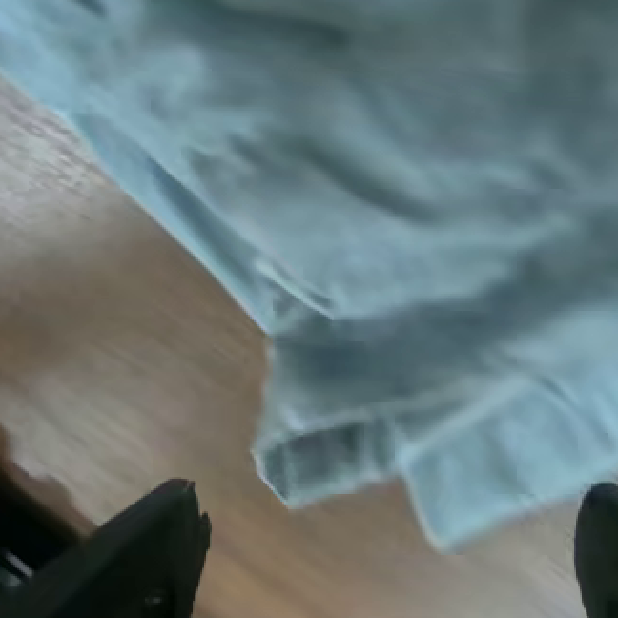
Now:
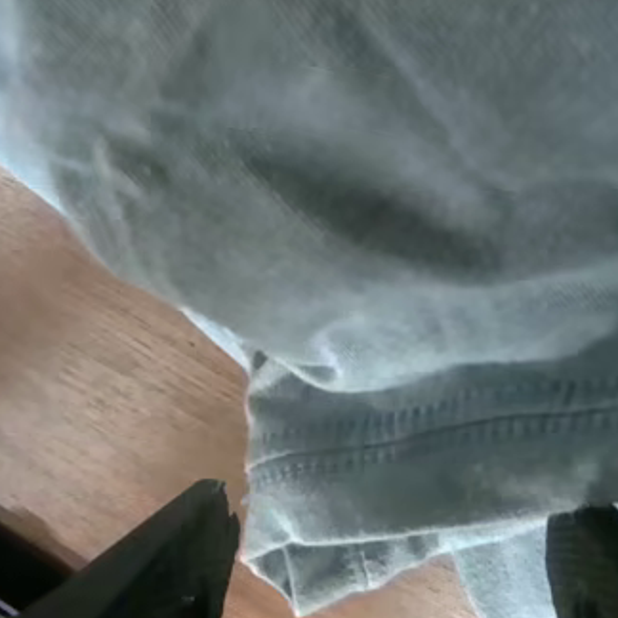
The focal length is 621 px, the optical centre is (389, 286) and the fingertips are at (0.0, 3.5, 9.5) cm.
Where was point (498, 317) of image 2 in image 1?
[442, 263]
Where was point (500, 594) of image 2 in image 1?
[439, 501]
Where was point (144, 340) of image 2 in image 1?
[185, 316]
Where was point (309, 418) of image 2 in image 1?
[315, 347]
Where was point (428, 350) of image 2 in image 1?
[397, 284]
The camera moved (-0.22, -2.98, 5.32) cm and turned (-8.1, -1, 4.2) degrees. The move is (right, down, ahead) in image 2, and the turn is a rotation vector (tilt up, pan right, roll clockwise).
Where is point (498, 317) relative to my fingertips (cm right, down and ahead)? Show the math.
Match in image 1: (442, 263)
Lens distortion: small
With the camera's turn undone = (442, 263) rotated by (8.1, 1, -4.2) degrees = (449, 170)
Parallax in y = 170 - 317 = -147 px
Pixels from centre = 170 - 286 = -116 px
Depth = (focal length · move down - pixels from centre · move ahead) / parallax = (621 · (-2.98) - (-116) · 5.32) / (-147) = (-1850.58 - (-617.12)) / (-147) = -1233.46 / (-147) = 8.4 cm
Right of the camera = (x - centre x) · depth / focal length = (498 - 389) · 8.4 / 621 = 1.5 cm
Down from the camera = (y - centre y) · depth / focal length = (317 - 286) · 8.4 / 621 = 0.4 cm
Offset = (right, down, depth) - fingertips = (1.5, 0.4, 8.4) - (0.0, 3.5, 9.5) = (1.5, -3.1, -1.1) cm
Is that point where the fingertips would close? no
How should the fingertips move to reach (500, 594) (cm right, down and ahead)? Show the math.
Match in image 1: (439, 501)
Lens distortion: small
With the camera's turn undone = (439, 501) rotated by (8.1, 1, -4.2) degrees = (460, 403)
Parallax in y = 403 - 594 = -191 px
Pixels from centre = 403 - 286 = 117 px
Depth = (focal length · move down - pixels from centre · move ahead) / parallax = (621 · (-2.98) - 117 · 5.32) / (-191) = (-1850.58 - 622.44) / (-191) = -2473.02 / (-191) = 12.9 cm
Right of the camera = (x - centre x) · depth / focal length = (500 - 389) · 12.9 / 621 = 2.3 cm
Down from the camera = (y - centre y) · depth / focal length = (594 - 286) · 12.9 / 621 = 6.4 cm
Offset = (right, down, depth) - fingertips = (2.3, 6.4, 12.9) - (0.0, 3.5, 9.5) = (2.3, 2.9, 3.4) cm
Is that point where the fingertips would close? no
